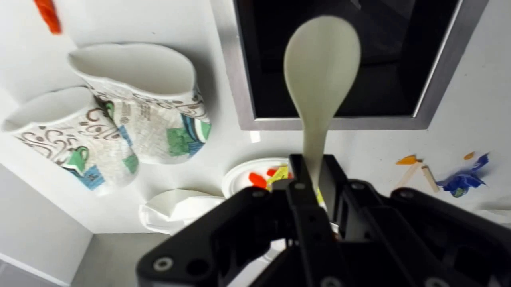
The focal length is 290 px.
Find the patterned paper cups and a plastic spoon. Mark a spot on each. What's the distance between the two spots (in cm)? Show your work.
Patterned paper cups: at (155, 115), depth ≈ 27.4 cm
Plastic spoon: at (322, 59), depth ≈ 15.5 cm
Offset in the image plane ≈ 13.1 cm
Depth offset = 27.4 − 15.5 = 11.9 cm
Straight-line distance = √(offset in the image plane² + depth offset²) = √(13.1² + 11.9²) = 17.7 cm
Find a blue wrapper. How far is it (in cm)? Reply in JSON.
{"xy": [463, 179], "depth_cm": 33.7}
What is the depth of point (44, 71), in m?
0.276
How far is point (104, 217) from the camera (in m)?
0.524
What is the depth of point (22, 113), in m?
0.289
